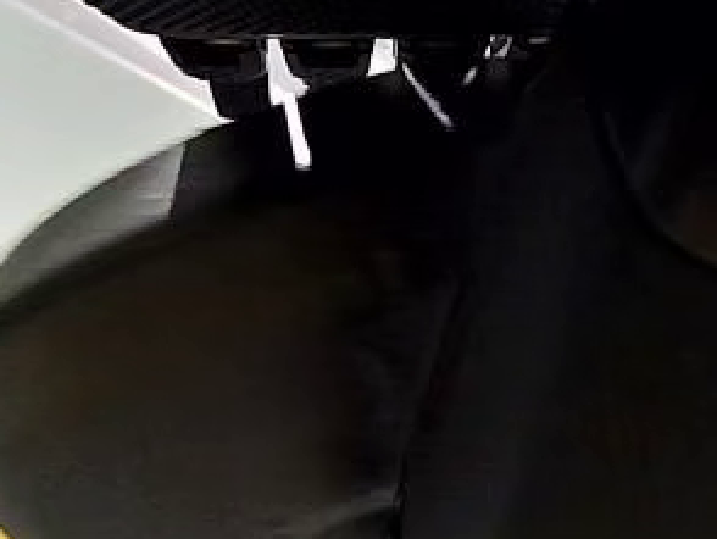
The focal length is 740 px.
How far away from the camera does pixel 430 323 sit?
0.292ft

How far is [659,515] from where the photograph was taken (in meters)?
0.068

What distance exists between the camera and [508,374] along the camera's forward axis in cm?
7.3

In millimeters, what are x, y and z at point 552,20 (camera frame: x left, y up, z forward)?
(-19, 24, 69)

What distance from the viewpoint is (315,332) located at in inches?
3.59

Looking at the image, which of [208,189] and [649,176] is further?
[208,189]

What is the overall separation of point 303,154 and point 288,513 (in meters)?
0.047

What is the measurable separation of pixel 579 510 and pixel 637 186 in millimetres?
32

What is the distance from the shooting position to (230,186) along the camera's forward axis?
0.091m

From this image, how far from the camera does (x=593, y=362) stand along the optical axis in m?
0.066

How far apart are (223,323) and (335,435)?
0.020m

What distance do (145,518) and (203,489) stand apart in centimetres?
1.2

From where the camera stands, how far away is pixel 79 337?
0.329ft

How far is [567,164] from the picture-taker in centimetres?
6.4

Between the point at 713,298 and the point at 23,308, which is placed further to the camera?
the point at 23,308

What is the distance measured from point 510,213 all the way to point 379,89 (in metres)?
0.027

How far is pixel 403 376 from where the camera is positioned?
0.299 ft

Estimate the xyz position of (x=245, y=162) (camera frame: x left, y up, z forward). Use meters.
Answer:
(0.014, 0.014, 0.093)

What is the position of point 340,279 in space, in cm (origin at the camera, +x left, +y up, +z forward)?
(0.2, -0.1, 8.8)
